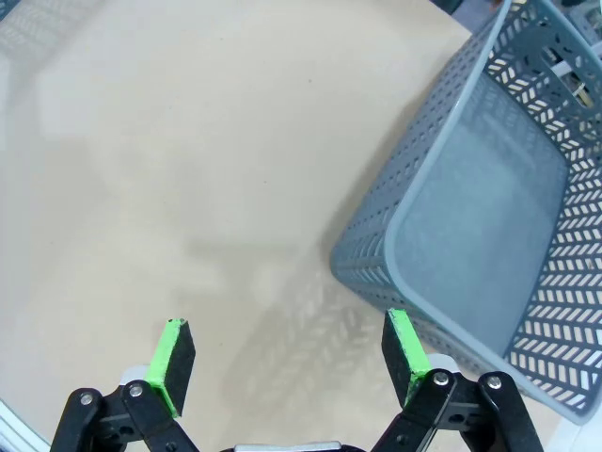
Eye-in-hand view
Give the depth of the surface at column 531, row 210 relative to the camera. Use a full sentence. From the look of it, the surface at column 531, row 210 is 301 mm from the camera.
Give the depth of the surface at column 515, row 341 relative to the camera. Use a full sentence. From the look of it, the surface at column 515, row 341 is 275 mm from the camera.
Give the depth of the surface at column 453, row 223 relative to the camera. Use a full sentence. From the look of it, the surface at column 453, row 223 is 279 mm from the camera.
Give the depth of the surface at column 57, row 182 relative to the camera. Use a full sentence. From the look of it, the surface at column 57, row 182 is 222 mm from the camera.
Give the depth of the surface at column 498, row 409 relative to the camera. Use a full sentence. From the look of it, the surface at column 498, row 409 is 74 mm from the camera.
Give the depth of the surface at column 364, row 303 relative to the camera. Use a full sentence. From the look of it, the surface at column 364, row 303 is 258 mm from the camera.
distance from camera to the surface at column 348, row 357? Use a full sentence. Seen from the camera, the surface at column 348, row 357 lies at a depth of 252 mm.
